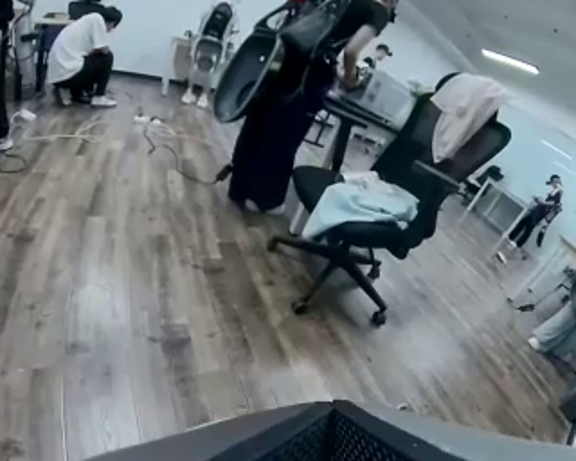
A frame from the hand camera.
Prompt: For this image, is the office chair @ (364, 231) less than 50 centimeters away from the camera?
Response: no

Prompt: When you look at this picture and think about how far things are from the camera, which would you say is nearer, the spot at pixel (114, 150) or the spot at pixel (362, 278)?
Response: That's the spot at pixel (362, 278).

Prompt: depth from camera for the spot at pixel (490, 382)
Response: It's 105.7 centimeters away.

